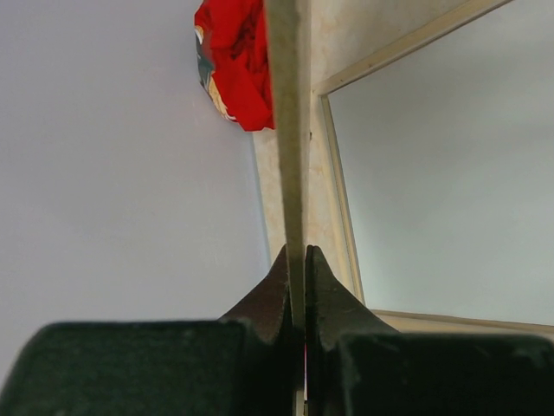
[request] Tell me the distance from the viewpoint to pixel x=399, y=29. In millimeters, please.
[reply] That's 426 mm.
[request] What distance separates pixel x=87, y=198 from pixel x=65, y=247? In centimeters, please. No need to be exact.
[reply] Straight line: 8 cm.
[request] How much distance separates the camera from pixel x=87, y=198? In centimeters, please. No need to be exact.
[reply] Estimated at 56 cm.
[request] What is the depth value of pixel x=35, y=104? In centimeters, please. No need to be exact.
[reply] Looks like 53 cm.
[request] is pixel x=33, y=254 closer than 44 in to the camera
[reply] yes
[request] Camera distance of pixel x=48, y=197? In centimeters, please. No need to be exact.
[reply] It's about 53 cm away.
